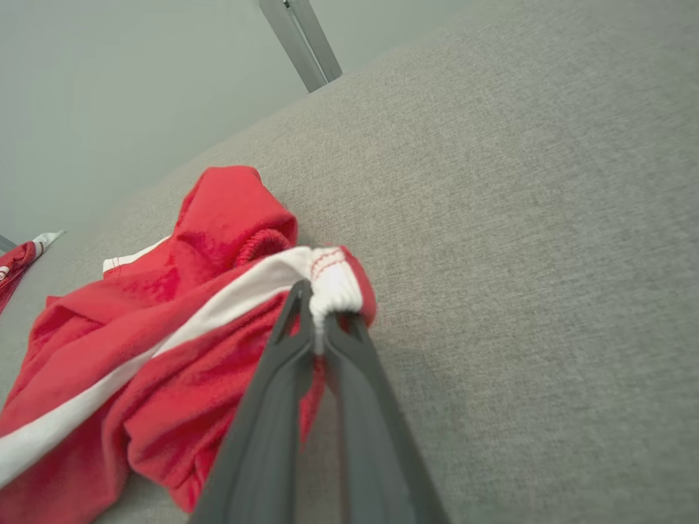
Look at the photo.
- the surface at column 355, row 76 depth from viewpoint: 13.6 inches
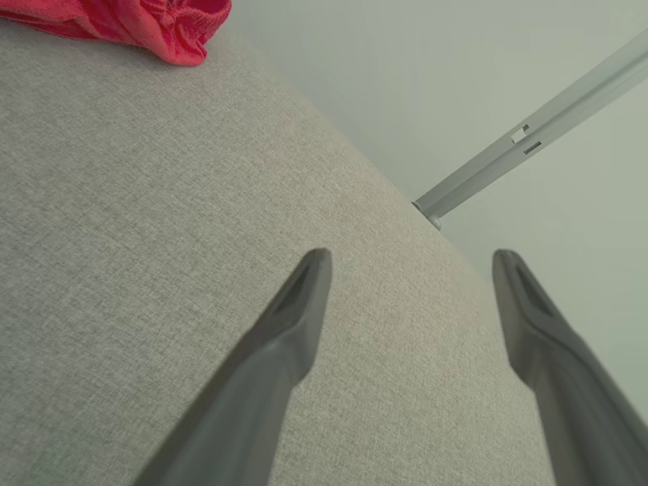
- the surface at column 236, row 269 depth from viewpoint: 9.4 inches
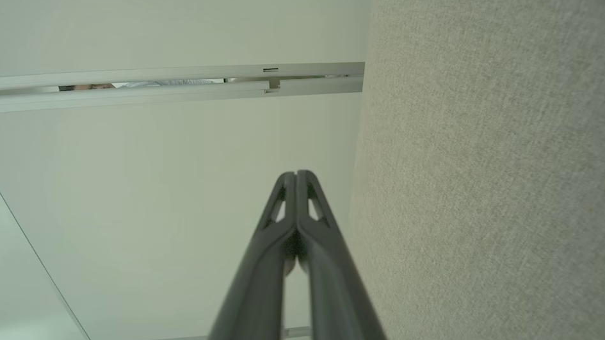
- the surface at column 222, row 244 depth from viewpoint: 38.9 inches
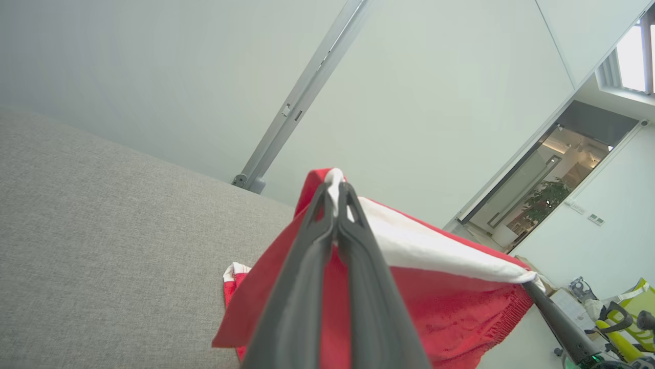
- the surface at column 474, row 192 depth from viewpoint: 48.2 inches
